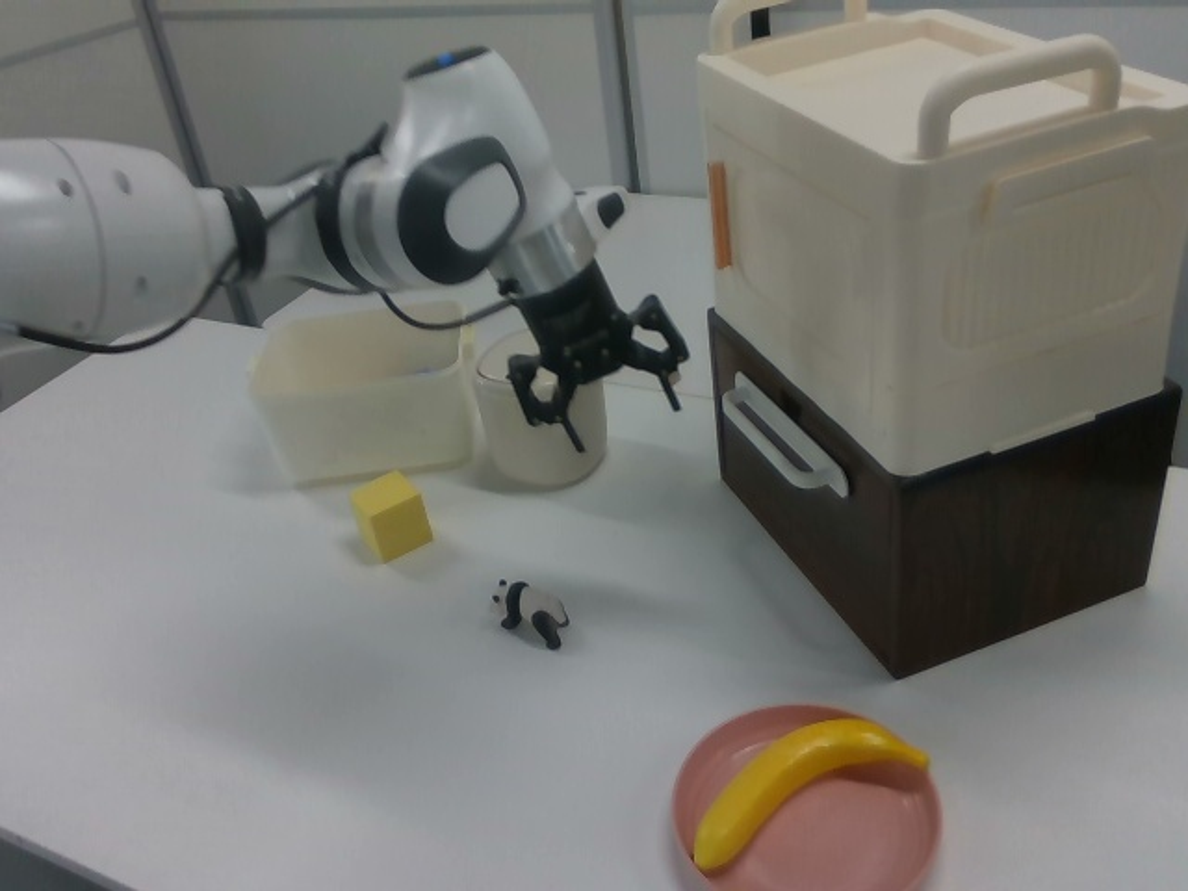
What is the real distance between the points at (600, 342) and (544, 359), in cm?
4.8
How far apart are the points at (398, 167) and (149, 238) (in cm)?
21.0
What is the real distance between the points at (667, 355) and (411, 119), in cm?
29.8
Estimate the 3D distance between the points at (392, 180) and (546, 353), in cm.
22.6
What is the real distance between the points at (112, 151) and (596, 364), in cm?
44.0
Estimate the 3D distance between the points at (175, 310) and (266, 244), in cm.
17.1
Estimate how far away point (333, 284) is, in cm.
84.4
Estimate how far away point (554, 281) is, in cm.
86.4
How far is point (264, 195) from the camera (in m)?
0.79
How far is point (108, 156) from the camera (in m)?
0.59
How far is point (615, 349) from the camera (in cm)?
92.9
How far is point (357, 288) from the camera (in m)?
0.84
